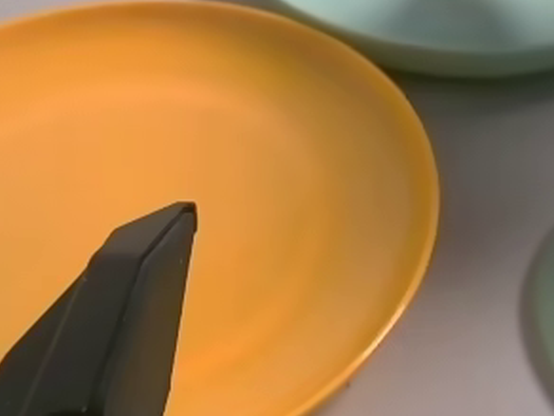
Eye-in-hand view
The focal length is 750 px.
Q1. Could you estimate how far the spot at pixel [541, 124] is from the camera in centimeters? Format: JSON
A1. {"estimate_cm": 27.0}

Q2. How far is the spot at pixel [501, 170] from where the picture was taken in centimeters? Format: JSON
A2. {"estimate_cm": 25.5}

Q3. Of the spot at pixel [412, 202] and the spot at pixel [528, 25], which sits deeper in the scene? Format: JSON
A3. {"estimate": "spot at pixel [528, 25]"}

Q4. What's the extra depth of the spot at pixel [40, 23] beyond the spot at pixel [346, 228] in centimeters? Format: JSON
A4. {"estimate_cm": 6.5}

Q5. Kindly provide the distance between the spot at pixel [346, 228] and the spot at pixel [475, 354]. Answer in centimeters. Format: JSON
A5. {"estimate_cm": 5.6}

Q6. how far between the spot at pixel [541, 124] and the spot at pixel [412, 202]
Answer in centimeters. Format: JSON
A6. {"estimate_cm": 7.9}

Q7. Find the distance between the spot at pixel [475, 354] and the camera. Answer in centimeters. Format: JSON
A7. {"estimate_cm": 20.5}

